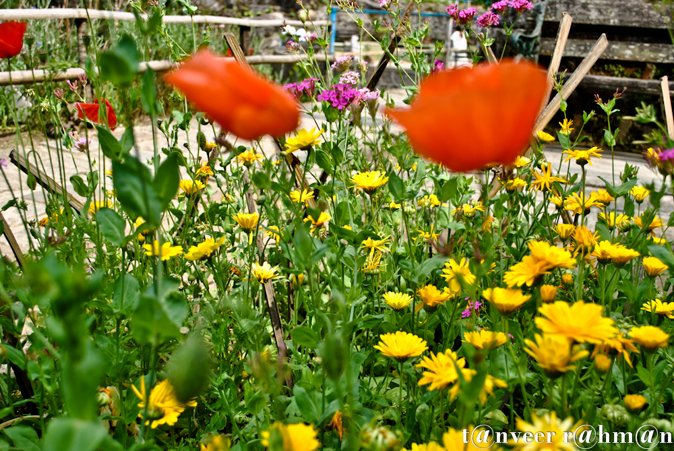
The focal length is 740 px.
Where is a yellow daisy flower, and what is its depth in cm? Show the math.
Pixel: (575, 321)
Edge pixels: (536, 317), (617, 329)
Size in pixels = sqrt((617 - 536)^2 + (329 - 317)^2) = 82 px
Physical size: about 5.6 cm
Depth = focal length * physical size / size in pixels = 740 * 5.6 / 82 = 50.5 cm
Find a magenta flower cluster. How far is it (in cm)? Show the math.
Pixel: (346, 96)
Edge pixels: (317, 97), (379, 94)
Size in pixels = sqrt((379 - 317)^2 + (97 - 94)^2) = 62 px
Physical size: about 8.1 cm
Depth = focal length * physical size / size in pixels = 740 * 8.1 / 62 = 96.7 cm
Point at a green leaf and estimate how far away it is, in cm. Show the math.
Pixel: (136, 190)
Edge pixels: (120, 162), (155, 226)
Size in pixels = sqrt((155 - 120)^2 + (226 - 162)^2) = 73 px
Physical size: about 4.7 cm
Depth = focal length * physical size / size in pixels = 740 * 4.7 / 73 = 47.6 cm
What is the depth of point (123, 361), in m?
0.666
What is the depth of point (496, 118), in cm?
45.8
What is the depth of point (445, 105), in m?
0.459
